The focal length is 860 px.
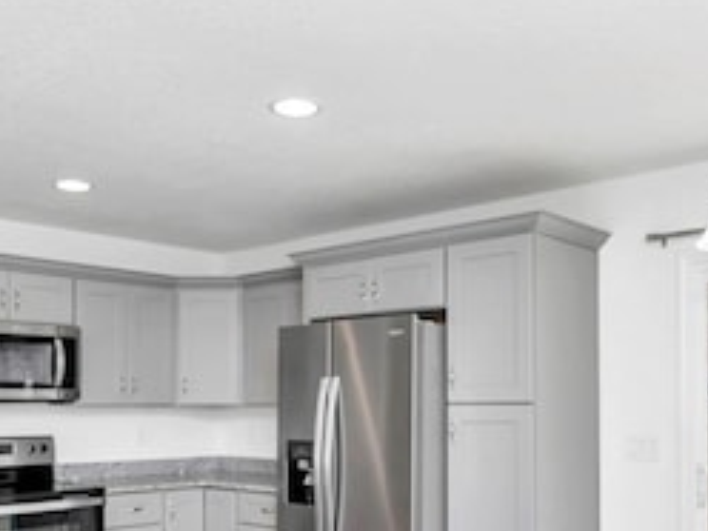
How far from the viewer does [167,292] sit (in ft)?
18.9

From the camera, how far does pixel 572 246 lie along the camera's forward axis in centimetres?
423

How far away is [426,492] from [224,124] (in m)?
1.94

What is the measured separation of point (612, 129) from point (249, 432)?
11.3 feet

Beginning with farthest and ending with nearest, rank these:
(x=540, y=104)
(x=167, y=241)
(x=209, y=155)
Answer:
1. (x=167, y=241)
2. (x=209, y=155)
3. (x=540, y=104)

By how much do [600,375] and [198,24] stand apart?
8.78 feet

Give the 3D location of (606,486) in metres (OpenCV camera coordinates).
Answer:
(1.27, 1.12, 4.21)

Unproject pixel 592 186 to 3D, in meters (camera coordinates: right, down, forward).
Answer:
(1.21, -0.38, 4.47)

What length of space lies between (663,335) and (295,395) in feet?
6.26

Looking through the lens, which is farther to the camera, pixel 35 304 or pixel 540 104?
pixel 35 304

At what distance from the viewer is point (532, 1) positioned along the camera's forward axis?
2521 mm

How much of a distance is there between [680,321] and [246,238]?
292cm

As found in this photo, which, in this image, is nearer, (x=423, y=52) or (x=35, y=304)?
(x=423, y=52)

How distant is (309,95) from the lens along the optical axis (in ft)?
10.6

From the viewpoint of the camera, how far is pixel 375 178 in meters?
4.37

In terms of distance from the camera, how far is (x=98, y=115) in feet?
11.3

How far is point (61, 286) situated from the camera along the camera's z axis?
5.19 meters

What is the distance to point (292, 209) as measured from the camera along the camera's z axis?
16.5ft

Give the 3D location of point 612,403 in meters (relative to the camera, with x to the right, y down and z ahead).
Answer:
(1.29, 0.70, 4.25)

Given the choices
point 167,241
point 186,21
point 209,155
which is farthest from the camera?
point 167,241

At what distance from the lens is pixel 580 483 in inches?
161

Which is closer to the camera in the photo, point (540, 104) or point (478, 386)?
point (540, 104)

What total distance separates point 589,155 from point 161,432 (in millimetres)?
3438
